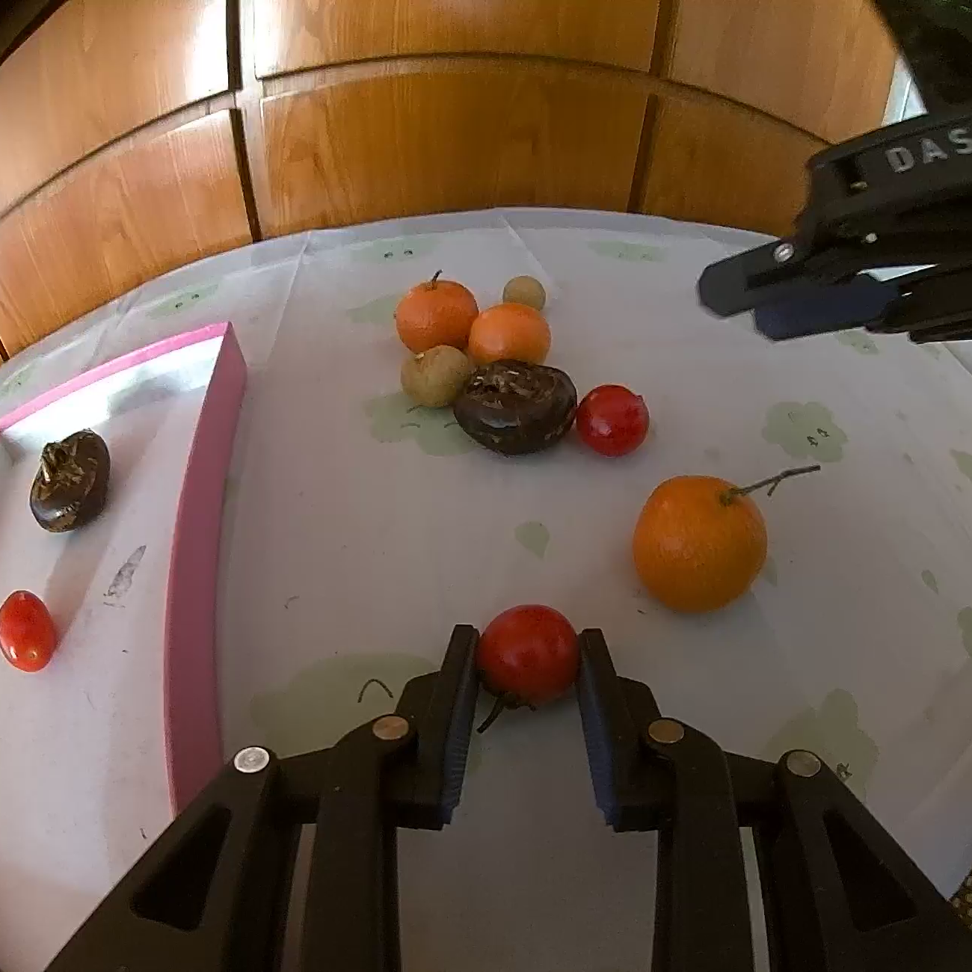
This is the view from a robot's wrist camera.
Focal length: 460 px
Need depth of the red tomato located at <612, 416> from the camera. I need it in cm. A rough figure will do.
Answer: The distance between the lens and the red tomato located at <612, 416> is 16 centimetres.
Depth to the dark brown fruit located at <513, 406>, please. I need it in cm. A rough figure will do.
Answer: Seen from the camera, the dark brown fruit located at <513, 406> lies at a depth of 16 centimetres.
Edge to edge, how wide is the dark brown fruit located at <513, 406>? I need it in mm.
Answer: The dark brown fruit located at <513, 406> is approximately 43 millimetres in width.
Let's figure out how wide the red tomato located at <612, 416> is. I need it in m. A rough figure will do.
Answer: The estimated width of the red tomato located at <612, 416> is 0.03 metres.
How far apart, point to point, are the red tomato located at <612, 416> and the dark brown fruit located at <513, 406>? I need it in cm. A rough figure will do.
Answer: Straight-line distance, the red tomato located at <612, 416> to the dark brown fruit located at <513, 406>: 4 centimetres.
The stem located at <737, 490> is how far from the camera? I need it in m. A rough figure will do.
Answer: The camera is separated from the stem located at <737, 490> by 0.12 metres.
